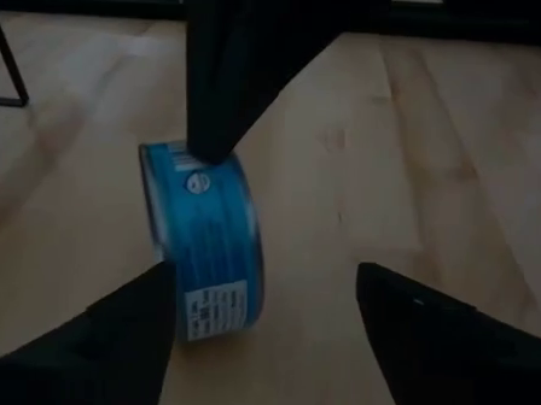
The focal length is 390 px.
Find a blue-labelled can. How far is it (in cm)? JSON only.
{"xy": [205, 235], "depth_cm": 12.8}
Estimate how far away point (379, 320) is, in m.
0.09
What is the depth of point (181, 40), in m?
0.44
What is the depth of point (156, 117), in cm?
32.3
